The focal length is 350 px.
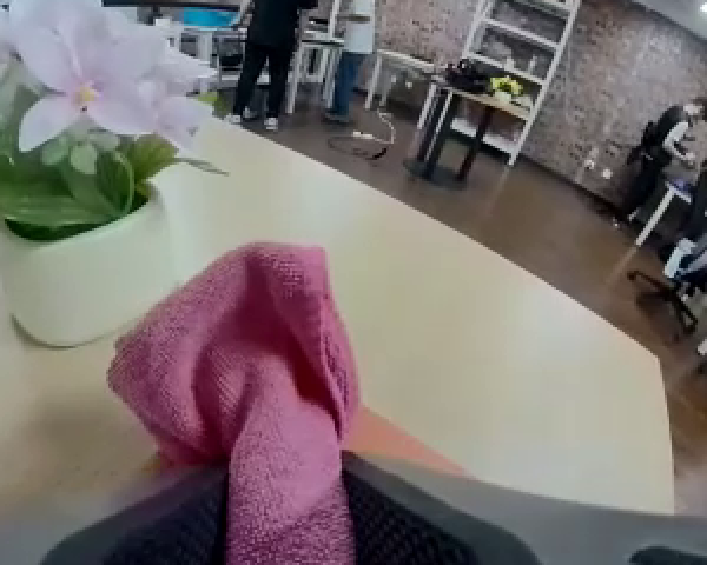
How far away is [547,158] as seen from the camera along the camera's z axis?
421.4 cm

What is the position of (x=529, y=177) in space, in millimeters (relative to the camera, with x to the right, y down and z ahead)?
(1987, -1153, 3871)

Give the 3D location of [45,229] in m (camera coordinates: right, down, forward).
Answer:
(-0.165, -0.030, 0.148)

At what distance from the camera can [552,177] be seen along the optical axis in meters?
4.235

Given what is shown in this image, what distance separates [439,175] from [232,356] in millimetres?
3095

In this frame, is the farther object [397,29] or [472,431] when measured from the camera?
[397,29]

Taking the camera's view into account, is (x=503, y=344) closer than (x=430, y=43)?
Yes

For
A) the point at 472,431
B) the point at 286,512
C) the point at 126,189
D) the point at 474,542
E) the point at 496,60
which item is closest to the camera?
the point at 474,542

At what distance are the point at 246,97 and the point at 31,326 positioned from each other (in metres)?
3.158

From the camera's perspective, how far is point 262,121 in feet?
9.598

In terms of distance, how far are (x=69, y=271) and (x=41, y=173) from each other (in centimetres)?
6.2

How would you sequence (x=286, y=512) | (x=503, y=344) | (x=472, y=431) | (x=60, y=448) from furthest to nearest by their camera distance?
(x=503, y=344)
(x=472, y=431)
(x=60, y=448)
(x=286, y=512)

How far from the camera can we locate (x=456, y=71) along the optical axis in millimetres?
2304

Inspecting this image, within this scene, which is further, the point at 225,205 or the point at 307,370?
the point at 225,205

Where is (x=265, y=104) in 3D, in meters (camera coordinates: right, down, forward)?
(-0.766, -1.656, 3.025)

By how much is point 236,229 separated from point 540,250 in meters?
2.524

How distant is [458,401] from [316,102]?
4.296m

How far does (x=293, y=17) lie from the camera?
2.460 m

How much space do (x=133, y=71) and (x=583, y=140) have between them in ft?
16.543

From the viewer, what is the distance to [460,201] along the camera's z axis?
265.9cm

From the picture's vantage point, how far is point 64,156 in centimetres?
11.6

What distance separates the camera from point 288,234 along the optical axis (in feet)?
1.152

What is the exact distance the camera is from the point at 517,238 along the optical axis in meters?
2.457
